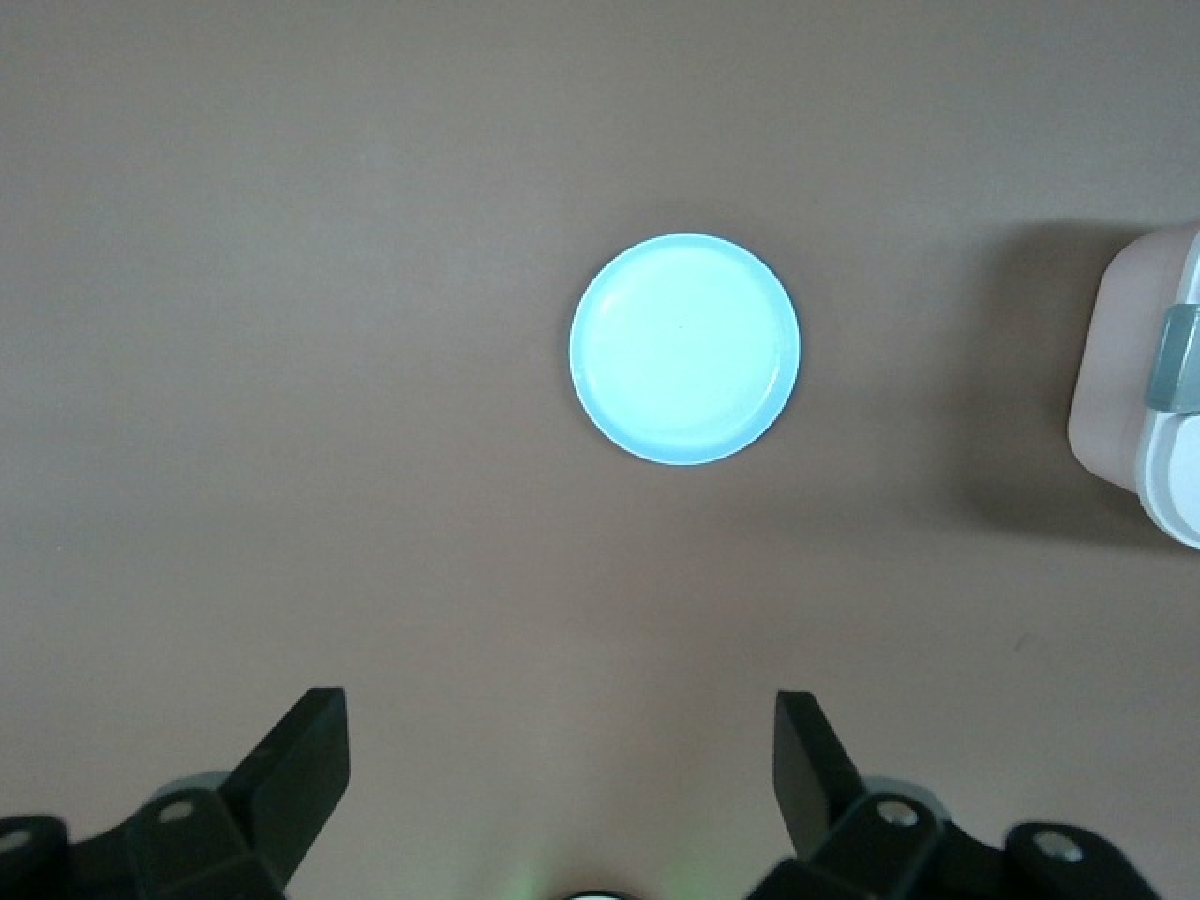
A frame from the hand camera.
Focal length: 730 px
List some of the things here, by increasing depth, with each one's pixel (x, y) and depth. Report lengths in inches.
- white plastic container: [1135, 420], 19.1 in
- light blue round plate: [685, 349], 23.7 in

